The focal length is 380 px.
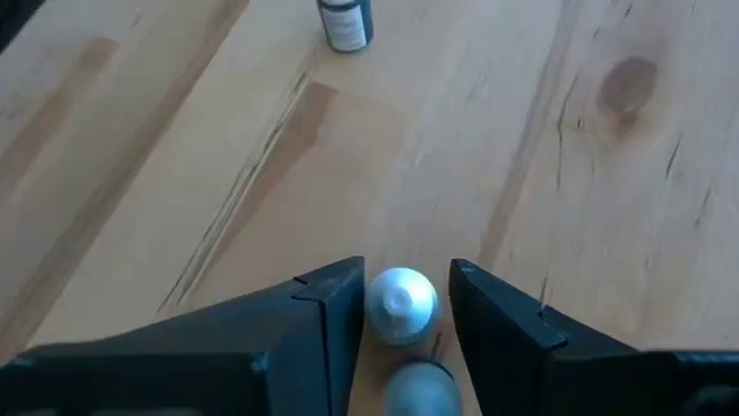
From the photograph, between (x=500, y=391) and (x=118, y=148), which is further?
(x=118, y=148)

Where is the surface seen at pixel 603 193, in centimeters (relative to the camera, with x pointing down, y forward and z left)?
(-0.5, 12.4, -7.6)

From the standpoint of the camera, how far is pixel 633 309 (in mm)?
113

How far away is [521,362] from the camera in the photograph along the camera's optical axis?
64mm

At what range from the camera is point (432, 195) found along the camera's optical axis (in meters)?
0.129

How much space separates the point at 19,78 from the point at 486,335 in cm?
21.2

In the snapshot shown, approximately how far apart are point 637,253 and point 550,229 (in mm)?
27

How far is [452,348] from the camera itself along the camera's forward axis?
114mm

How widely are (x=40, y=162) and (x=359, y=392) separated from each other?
15.1cm

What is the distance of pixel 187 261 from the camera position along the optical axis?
129mm

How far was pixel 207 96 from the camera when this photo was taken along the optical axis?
14.9 centimetres

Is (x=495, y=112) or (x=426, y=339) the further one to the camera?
(x=495, y=112)

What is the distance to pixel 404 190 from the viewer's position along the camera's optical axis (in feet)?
0.427

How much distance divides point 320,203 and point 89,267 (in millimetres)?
85

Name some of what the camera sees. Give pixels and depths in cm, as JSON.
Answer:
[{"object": "dark-bodied bottle", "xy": [344, 23], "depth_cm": 13.6}]

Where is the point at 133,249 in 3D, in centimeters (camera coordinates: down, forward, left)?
(1.4, 13.2, 8.7)

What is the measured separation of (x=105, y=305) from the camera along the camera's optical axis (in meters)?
0.126
